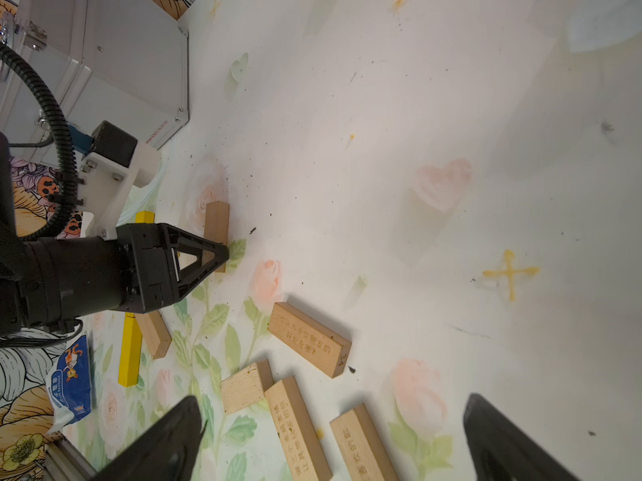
Input: Is the pale wood block at column 299, row 331 still farther away than 3 inches along the line the tool tip is pointing? True or false?
Output: True
Input: Range to the yellow block at column 131, row 338 in inches? Just the number.
Output: 15.7
Input: State whether the yellow block at column 131, row 338 appears left or right of the gripper.
Output: left
Input: Right or left: which way to slide the gripper toward the pale wood block at column 299, row 331?
Output: left
